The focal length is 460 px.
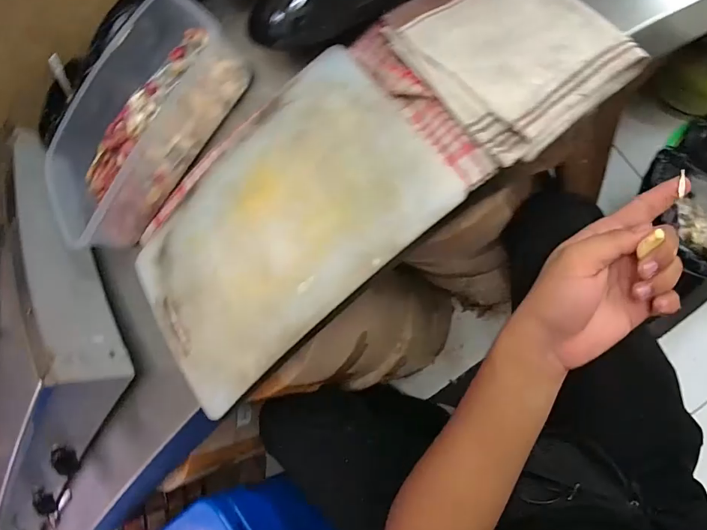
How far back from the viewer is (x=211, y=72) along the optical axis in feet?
1.575

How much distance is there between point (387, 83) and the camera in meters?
0.409

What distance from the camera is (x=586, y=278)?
0.261 meters

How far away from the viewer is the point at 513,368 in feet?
0.984

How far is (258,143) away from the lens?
1.526 feet

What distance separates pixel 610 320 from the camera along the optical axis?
0.922ft

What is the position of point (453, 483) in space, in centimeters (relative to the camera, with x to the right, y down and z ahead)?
(7.0, 16.4, 31.4)

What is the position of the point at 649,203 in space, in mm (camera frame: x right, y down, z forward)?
(202, -49, 271)

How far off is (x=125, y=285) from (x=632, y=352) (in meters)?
0.610

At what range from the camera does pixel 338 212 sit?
411 mm

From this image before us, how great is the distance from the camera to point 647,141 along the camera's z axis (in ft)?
3.623

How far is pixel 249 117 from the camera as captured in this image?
19.03 inches

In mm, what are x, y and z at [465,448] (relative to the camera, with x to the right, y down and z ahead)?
(80, 136, 313)
